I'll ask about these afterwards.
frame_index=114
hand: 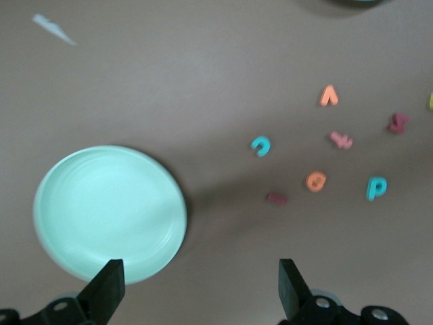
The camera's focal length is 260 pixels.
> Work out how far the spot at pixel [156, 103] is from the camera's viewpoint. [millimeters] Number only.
347
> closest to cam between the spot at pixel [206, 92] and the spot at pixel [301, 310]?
spot at pixel [301, 310]
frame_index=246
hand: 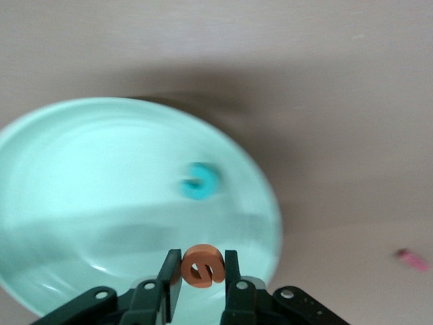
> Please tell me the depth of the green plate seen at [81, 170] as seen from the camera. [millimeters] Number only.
171
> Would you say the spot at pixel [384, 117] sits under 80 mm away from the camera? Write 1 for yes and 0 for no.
0
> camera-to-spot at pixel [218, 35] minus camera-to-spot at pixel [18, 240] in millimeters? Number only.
-31
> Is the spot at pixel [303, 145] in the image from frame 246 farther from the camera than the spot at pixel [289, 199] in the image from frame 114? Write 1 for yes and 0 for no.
0
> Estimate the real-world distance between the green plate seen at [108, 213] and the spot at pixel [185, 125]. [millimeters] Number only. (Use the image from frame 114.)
164
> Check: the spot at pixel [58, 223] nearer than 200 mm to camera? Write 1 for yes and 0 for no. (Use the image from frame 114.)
0
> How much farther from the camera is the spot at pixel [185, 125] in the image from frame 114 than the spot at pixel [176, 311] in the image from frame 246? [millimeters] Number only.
141
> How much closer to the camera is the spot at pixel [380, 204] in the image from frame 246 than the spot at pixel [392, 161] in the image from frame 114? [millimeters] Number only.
181
